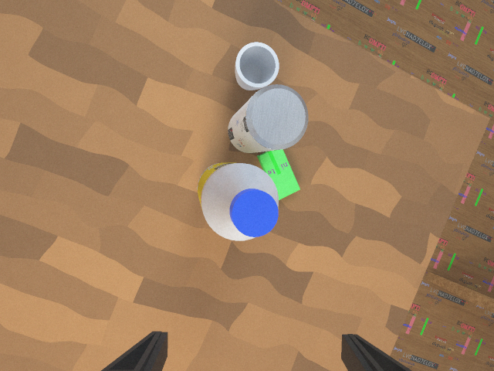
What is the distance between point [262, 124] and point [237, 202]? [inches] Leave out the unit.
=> 3.4
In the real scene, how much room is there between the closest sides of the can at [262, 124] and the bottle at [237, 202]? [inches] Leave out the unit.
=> 0.7
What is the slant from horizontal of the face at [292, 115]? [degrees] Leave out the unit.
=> 0
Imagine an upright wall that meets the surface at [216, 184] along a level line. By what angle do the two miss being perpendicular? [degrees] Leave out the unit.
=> 65
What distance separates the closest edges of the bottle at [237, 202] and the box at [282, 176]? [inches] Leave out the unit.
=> 0.9
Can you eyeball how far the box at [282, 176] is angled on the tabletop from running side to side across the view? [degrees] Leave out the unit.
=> 65
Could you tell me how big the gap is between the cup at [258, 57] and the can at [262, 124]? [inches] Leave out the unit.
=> 0.6
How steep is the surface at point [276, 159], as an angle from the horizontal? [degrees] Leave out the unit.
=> 0
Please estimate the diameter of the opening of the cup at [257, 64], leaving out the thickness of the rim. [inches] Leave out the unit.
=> 1.5
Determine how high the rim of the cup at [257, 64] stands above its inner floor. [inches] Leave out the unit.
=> 1.6
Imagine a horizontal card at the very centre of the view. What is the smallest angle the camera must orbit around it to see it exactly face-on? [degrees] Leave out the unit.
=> 11
